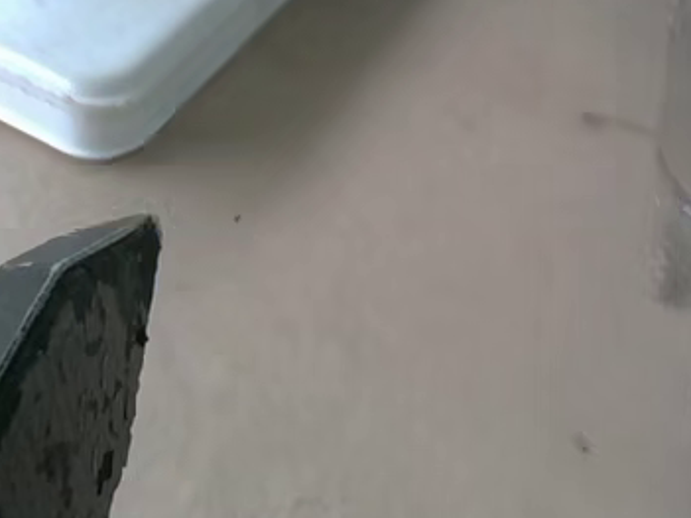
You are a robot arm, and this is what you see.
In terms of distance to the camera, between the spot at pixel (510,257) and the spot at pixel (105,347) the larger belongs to the spot at pixel (510,257).
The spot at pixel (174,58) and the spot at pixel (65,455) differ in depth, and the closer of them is the spot at pixel (65,455).
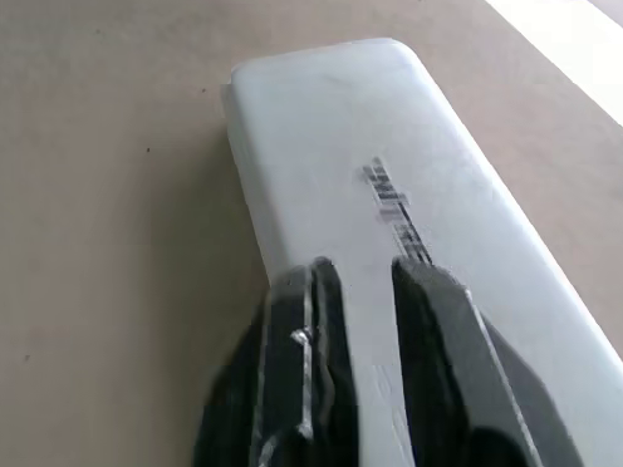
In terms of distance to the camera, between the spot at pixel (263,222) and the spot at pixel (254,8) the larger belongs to the spot at pixel (254,8).
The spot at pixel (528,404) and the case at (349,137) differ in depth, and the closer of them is the spot at pixel (528,404).
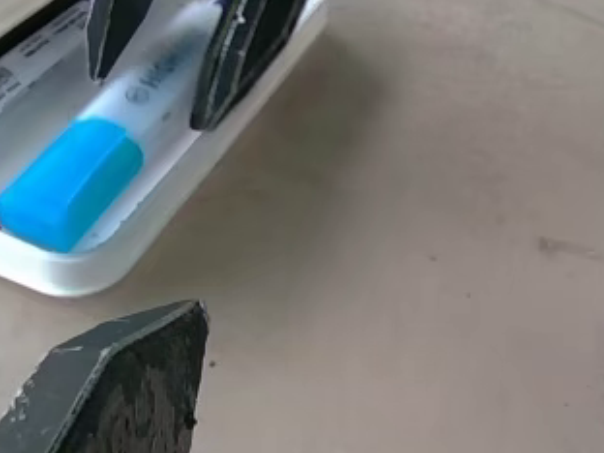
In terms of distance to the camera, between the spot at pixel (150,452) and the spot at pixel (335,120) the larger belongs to the spot at pixel (335,120).
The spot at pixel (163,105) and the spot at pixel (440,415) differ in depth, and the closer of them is the spot at pixel (440,415).
